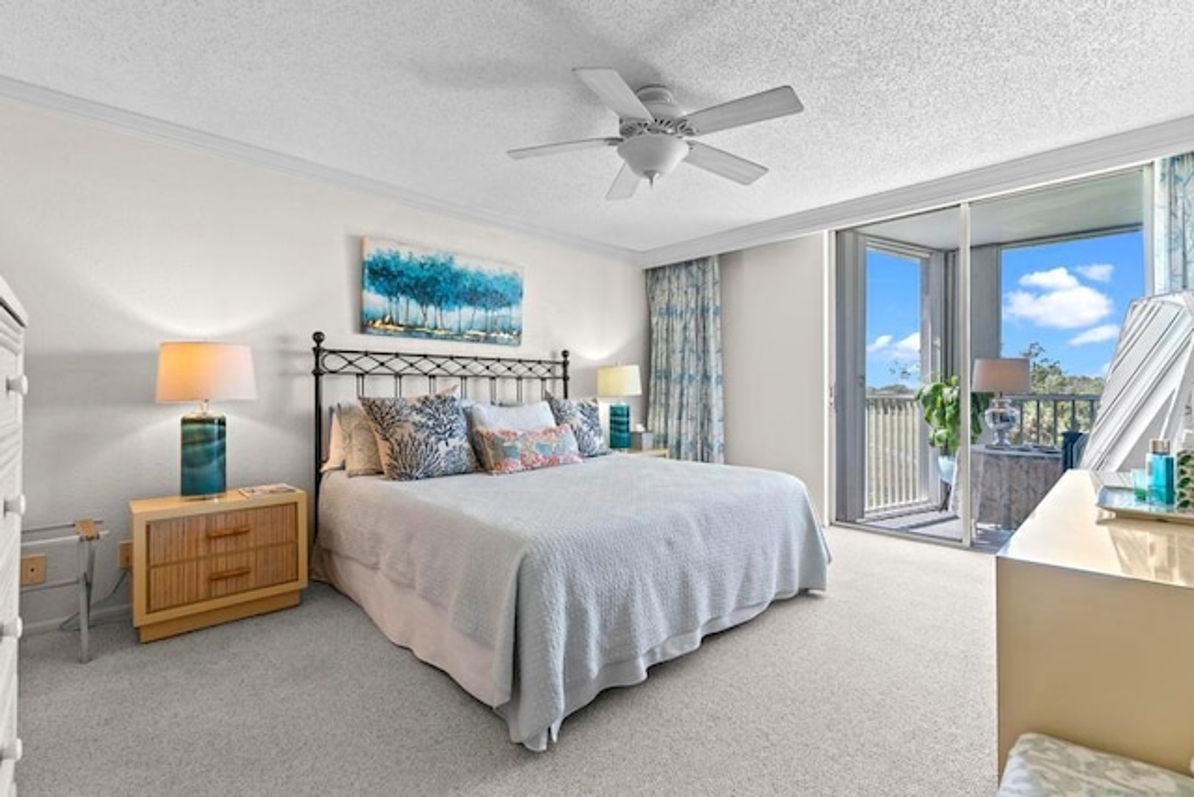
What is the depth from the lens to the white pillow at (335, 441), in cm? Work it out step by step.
Edge pixels: (336, 410), (324, 474)
Real span parallel to the image plane ≈ 38.2 cm
Apparent span = √((336 − 324)² + (474 − 410)²) = 65 px
Focal length ≈ 560 px
Distance from the camera = focal length × real span ÷ apparent span = 560 × 38.2 ÷ 65 = 329.1 cm
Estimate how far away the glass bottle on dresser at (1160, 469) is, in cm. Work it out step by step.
Edge pixels: (1159, 438), (1160, 506)
Real span parallel to the image plane ≈ 16.4 cm
Apparent span = √((1160 − 1159)² + (506 − 438)²) = 68 px
Distance from the camera = focal length × real span ÷ apparent span = 560 × 16.4 ÷ 68 = 135.1 cm
